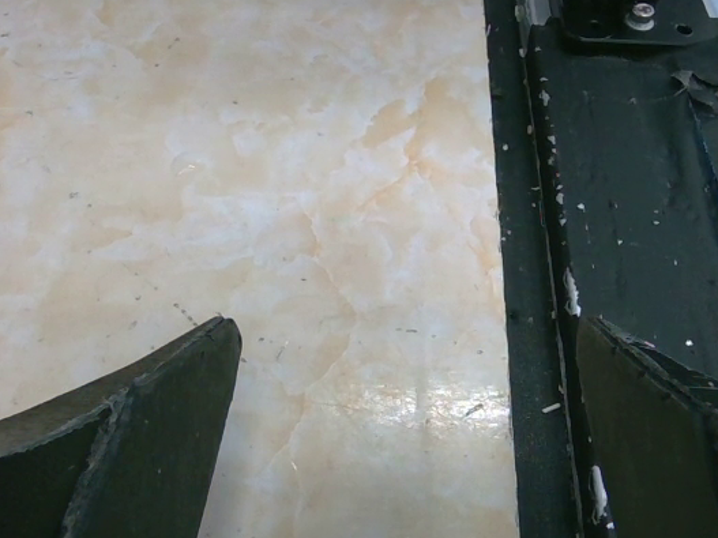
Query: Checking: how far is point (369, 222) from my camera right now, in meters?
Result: approx. 0.21 meters
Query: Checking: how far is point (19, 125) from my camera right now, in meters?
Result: approx. 0.24 meters
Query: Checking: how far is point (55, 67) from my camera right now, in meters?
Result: approx. 0.26 meters
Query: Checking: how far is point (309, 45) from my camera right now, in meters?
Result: approx. 0.26 meters
